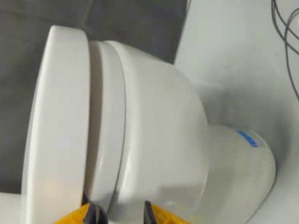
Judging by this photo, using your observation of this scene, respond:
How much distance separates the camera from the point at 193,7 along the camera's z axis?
2.459ft

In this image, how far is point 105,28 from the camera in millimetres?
717

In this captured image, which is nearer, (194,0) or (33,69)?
(33,69)

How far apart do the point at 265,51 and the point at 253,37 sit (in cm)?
5.9

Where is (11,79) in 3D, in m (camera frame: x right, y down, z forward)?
(-0.402, -0.115, 0.610)

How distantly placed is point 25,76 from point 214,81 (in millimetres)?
539

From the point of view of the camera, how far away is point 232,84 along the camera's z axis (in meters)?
0.568

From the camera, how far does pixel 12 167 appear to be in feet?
2.172

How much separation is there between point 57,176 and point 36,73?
61.7cm

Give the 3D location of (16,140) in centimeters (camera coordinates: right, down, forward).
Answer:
(-41.2, 10.3, 65.6)

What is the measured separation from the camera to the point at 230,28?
59.3cm

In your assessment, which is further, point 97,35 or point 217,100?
point 97,35

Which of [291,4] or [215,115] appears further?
[215,115]

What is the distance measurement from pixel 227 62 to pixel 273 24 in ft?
0.560

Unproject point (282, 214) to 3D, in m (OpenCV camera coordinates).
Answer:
(0.264, 0.221, 0.368)

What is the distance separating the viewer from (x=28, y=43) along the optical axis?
0.609 m

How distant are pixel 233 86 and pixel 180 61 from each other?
257mm

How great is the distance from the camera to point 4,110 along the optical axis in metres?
0.618

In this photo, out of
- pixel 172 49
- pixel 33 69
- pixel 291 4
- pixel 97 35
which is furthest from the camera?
pixel 172 49

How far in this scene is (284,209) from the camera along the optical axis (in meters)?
0.369

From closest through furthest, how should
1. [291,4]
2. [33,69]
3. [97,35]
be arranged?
[291,4]
[33,69]
[97,35]

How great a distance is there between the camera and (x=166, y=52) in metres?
0.841

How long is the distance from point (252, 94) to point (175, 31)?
1.527 ft
